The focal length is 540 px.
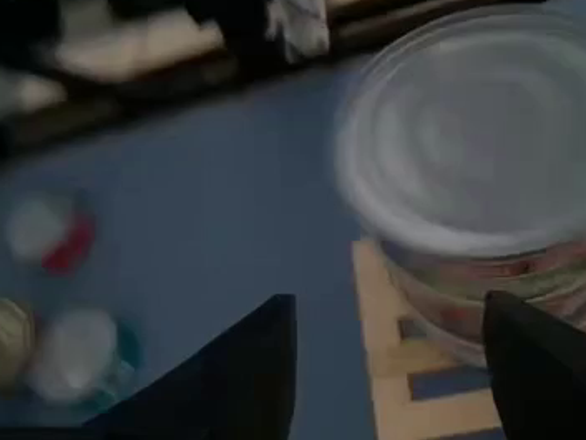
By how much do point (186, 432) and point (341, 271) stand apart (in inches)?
15.86

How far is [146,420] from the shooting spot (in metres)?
0.060

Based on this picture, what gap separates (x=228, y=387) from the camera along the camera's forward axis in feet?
0.221

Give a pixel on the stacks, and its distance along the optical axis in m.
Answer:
(500, 155), 0.142 m

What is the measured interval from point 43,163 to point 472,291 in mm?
619

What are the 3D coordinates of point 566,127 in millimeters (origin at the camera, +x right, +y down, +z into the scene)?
(74, -25, 139)

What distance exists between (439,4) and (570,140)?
1.598 feet

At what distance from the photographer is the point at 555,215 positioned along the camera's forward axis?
130 millimetres

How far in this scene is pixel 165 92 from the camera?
0.642 metres

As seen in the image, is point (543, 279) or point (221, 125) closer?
point (543, 279)

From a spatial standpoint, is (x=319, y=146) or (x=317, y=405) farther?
(x=319, y=146)

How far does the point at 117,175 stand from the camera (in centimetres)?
60.7

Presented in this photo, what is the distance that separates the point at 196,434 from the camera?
0.057 meters

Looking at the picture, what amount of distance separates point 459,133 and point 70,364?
40.7 centimetres

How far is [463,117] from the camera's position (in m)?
0.151

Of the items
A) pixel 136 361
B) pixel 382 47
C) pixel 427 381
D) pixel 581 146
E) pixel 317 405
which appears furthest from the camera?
pixel 382 47

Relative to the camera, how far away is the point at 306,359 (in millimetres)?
427

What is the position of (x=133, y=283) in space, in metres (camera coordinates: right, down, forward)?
(-0.149, 0.060, 0.521)
